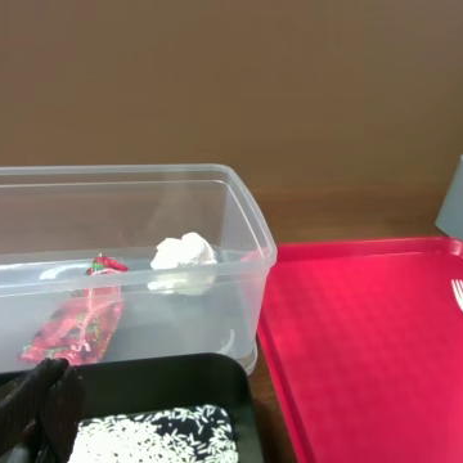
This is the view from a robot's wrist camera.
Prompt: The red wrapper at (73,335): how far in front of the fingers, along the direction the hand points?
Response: Around 12.9 centimeters forward.

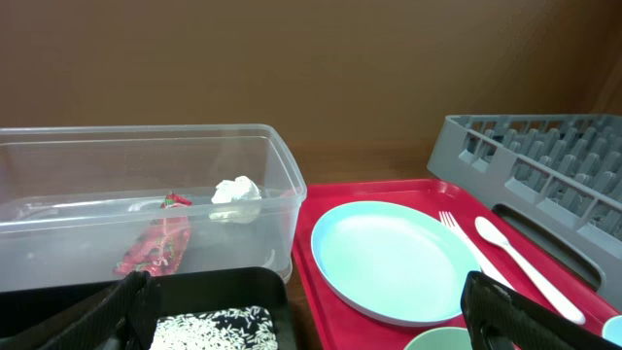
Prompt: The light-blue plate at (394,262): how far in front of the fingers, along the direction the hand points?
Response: Around 20.6 centimeters forward.

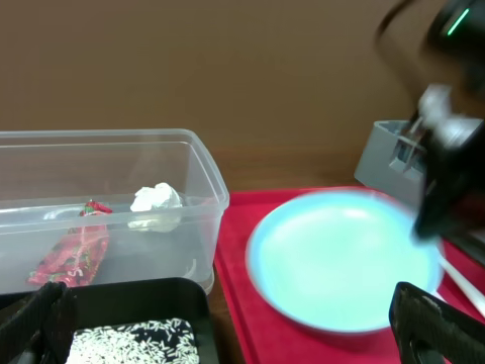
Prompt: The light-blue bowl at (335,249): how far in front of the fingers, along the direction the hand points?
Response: Around 24.8 centimeters forward.

